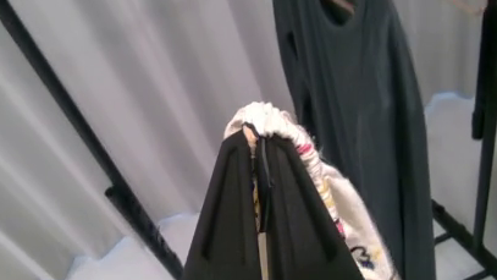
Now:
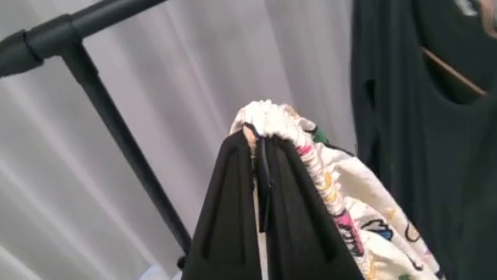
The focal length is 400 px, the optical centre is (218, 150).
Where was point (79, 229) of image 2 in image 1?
[53, 197]
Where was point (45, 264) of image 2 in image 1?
[21, 231]
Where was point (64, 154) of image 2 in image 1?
[33, 122]
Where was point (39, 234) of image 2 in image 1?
[14, 201]
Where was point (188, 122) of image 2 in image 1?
[153, 93]
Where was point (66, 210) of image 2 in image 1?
[39, 178]
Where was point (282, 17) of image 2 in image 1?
out of view
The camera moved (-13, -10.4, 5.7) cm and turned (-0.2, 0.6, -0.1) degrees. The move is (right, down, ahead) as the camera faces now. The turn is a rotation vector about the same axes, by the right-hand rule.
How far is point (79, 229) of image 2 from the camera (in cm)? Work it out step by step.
In image 1: (53, 197)
Lens distortion: small
Without the rotation = (53, 197) rotated by (0.2, -0.6, 0.1) degrees = (48, 195)
Parallax in y = 195 - 229 = -34 px
Pixels from centre = 195 - 150 = 45 px
Depth = (focal length * move down - pixels from centre * move ahead) / parallax = (400 * (-10.4) - 45 * 5.7) / (-34) = (-4160 - 256.5) / (-34) = -4416.5 / (-34) = 129.9 cm
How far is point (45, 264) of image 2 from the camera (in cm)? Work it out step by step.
In image 1: (21, 231)
Lens distortion: small
Without the rotation = (21, 231) rotated by (0.2, -0.6, 0.1) degrees = (16, 230)
Parallax in y = 230 - 264 = -34 px
Pixels from centre = 230 - 150 = 80 px
Depth = (focal length * move down - pixels from centre * move ahead) / parallax = (400 * (-10.4) - 80 * 5.7) / (-34) = (-4160 - 456) / (-34) = -4616 / (-34) = 135.8 cm
